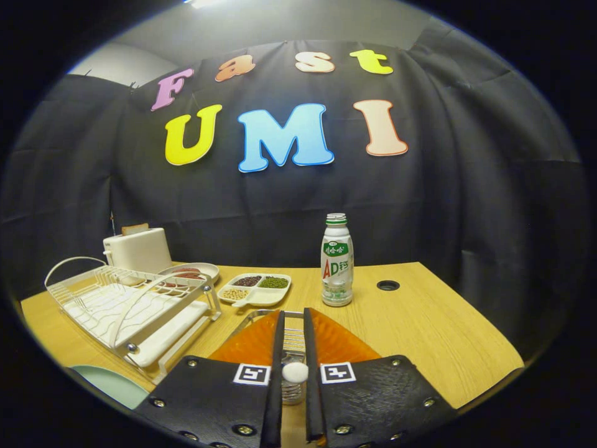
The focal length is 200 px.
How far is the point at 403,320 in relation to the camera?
10.38 inches

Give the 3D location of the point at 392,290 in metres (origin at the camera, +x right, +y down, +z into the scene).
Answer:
(0.201, 0.160, 0.381)

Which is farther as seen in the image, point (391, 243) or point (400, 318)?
point (391, 243)

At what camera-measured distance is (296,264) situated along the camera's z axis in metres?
0.69

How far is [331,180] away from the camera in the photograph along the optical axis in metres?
0.66

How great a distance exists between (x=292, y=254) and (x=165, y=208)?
1.898 ft

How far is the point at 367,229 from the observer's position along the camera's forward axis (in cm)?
65.3

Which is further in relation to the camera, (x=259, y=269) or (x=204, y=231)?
(x=204, y=231)

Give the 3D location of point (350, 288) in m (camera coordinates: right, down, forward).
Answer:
(0.096, 0.135, 0.349)

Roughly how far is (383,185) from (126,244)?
0.81 m

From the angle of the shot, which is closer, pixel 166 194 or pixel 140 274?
pixel 140 274

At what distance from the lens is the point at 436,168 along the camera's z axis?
0.59 m

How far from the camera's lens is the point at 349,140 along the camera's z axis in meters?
0.63

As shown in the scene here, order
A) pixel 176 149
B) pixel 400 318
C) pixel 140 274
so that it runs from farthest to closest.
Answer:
pixel 176 149, pixel 140 274, pixel 400 318

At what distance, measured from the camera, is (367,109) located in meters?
0.61

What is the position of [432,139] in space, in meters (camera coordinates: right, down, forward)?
(0.496, -0.366, 0.574)

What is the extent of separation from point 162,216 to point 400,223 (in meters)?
0.93

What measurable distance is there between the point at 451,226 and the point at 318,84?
78.9 centimetres

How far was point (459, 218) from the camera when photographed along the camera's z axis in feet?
1.81

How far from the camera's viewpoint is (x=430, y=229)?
620 mm

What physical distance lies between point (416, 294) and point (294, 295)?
26.0 cm

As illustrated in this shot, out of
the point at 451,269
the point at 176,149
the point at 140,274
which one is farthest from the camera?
the point at 176,149

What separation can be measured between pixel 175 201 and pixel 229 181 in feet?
0.86
